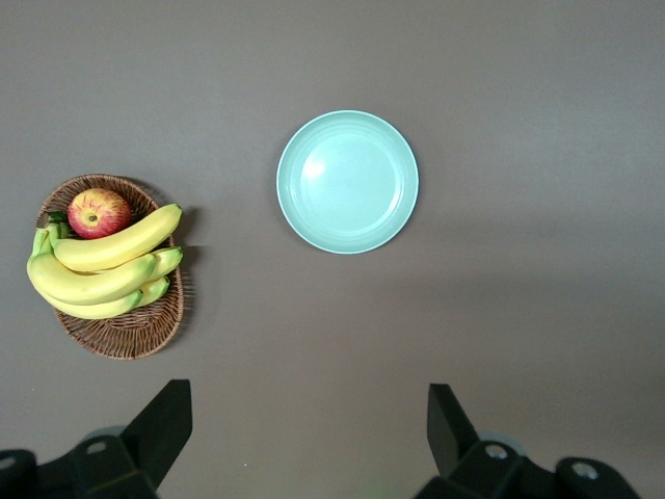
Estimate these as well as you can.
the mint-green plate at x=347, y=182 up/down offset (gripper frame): up: 12.8 centimeters
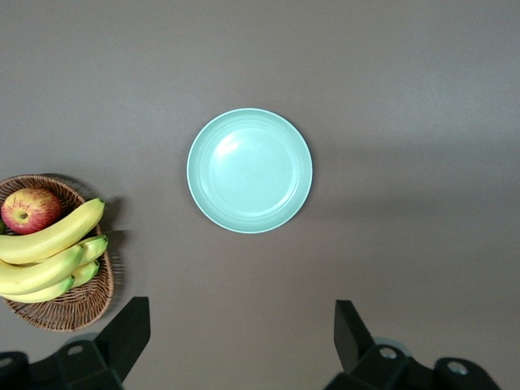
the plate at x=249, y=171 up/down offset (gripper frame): up: 7.6 centimeters
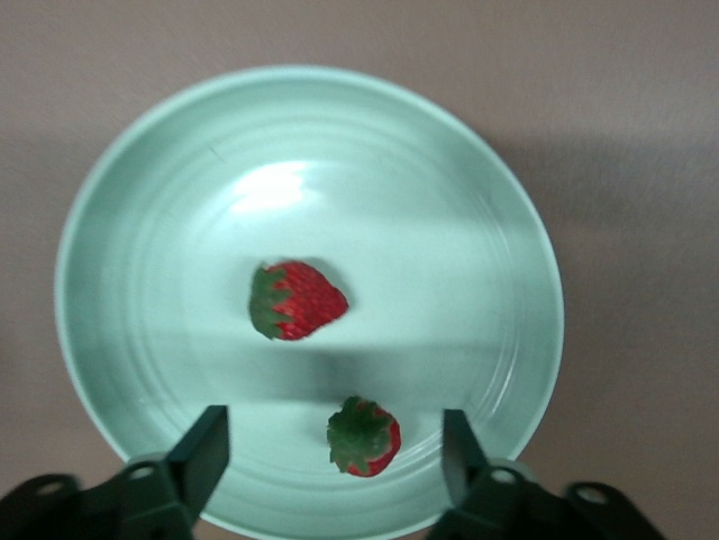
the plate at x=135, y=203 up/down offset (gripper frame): up: 9.0 centimeters
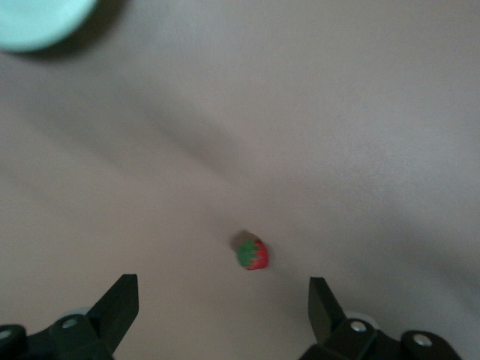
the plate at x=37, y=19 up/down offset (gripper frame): up: 20.1 centimeters
